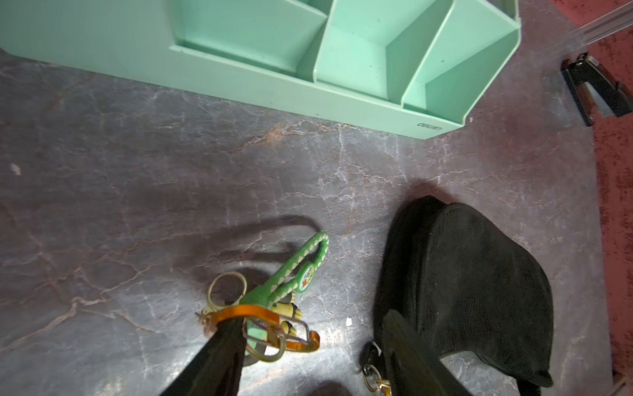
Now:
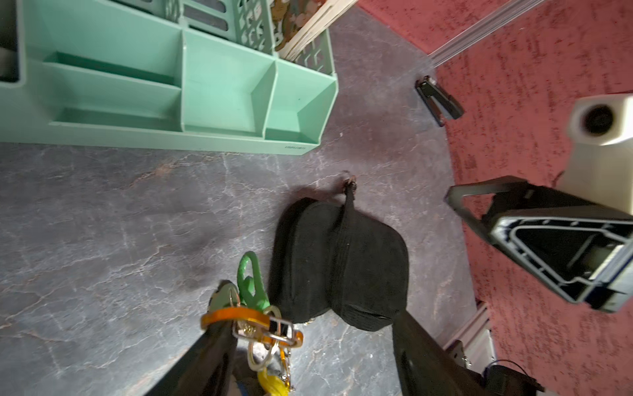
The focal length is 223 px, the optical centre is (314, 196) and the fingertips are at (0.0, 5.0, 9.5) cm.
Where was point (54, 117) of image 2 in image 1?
[176, 41]
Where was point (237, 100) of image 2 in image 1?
[369, 53]
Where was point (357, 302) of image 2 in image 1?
[487, 351]
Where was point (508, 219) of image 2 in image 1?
out of view
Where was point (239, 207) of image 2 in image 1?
[350, 196]
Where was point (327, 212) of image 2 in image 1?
[465, 220]
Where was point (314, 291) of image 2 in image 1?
[441, 327]
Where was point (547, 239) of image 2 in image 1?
out of view
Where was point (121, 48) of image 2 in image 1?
out of view
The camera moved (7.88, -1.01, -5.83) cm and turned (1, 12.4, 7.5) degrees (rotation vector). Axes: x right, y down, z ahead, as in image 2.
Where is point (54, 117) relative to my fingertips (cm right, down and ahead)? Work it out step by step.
Match in image 1: (176, 41)
Lens distortion: small
Corrected for the turn = (176, 41) rotated by (-1, -12.4, -7.5) degrees = (76, 43)
Disparity in y = 43 - 117 = -74 px
Pixels from centre = 43 - 196 = -153 px
Depth = (focal length * move down - pixels from centre * move ahead) / disparity = (223 * (-1.01) - (-153) * (-5.83)) / (-74) = (-225.23 - 891.99) / (-74) = -1117.22 / (-74) = 15.1 cm
Right of the camera ≈ -17.7 cm
Down from the camera ≈ -5.0 cm
Offset = (right, down, depth) - fingertips = (-17.7, -5.0, 15.1) - (0.0, 5.0, 9.5) = (-17.7, -10.0, 5.6) cm
If I closed now, would that point be between the fingertips? no
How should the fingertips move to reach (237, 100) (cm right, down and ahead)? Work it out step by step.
Match in image 1: (369, 53)
Lens distortion: small
Corrected for the turn = (369, 53) rotated by (-1, -12.4, -7.5) degrees = (301, 59)
Disparity in x = 301 - 237 = 64 px
Pixels from centre = 301 - 314 = -13 px
Depth = (focal length * move right - pixels from centre * move ahead) / disparity = (223 * 7.88 - (-13) * (-5.83)) / 64 = (1757.24 - 75.79) / 64 = 1681.45 / 64 = 26.3 cm
Right of the camera ≈ -9.1 cm
Down from the camera ≈ -10.6 cm
Offset = (right, down, depth) - fingertips = (-9.1, -10.6, 26.3) - (0.0, 5.0, 9.5) = (-9.1, -15.6, 16.8) cm
If I closed now, would that point be between the fingertips? no
